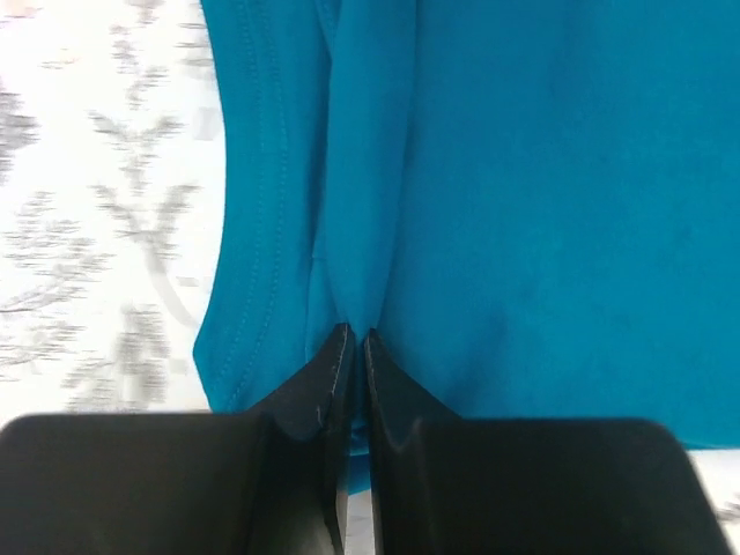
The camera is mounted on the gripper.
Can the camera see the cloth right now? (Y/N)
Y.
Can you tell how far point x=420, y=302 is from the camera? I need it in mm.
Depth: 154 mm.
